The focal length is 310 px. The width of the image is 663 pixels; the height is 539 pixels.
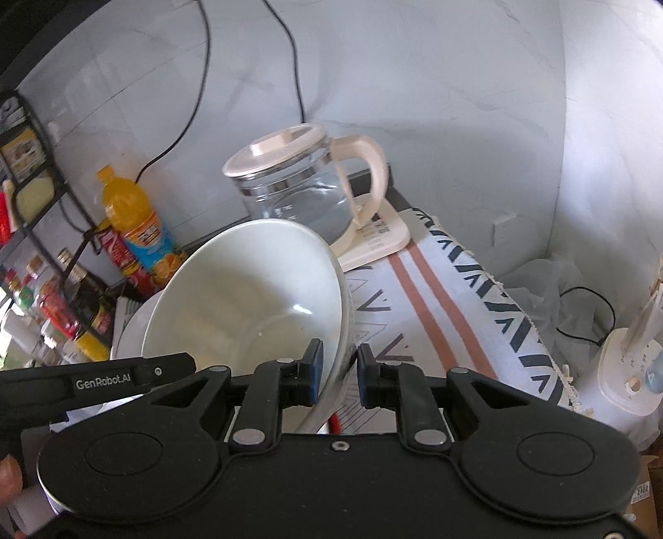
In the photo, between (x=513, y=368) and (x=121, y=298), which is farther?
(x=121, y=298)

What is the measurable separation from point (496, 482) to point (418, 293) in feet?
1.238

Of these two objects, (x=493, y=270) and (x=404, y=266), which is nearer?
(x=404, y=266)

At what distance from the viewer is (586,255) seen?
752 mm

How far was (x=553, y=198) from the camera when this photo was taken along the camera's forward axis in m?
0.797

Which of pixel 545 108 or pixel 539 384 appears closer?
pixel 539 384

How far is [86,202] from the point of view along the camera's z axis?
0.455m

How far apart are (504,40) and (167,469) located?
0.792 meters

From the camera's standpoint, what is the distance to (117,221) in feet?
1.412

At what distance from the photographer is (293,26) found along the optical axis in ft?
1.272

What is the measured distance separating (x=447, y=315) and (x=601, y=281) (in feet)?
2.510

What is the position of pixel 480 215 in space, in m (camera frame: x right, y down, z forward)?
(0.376, -0.161, 0.765)

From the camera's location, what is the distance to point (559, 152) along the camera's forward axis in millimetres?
687

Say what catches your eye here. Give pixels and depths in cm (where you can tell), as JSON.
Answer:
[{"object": "black rack", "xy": [37, 199]}, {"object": "patterned mat", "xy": [435, 315], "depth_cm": 37.5}]

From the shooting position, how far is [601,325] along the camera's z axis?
72.2cm

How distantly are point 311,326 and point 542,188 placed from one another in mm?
890

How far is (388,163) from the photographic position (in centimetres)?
60.7

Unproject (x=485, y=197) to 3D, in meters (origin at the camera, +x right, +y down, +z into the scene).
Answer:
(0.377, -0.203, 0.730)
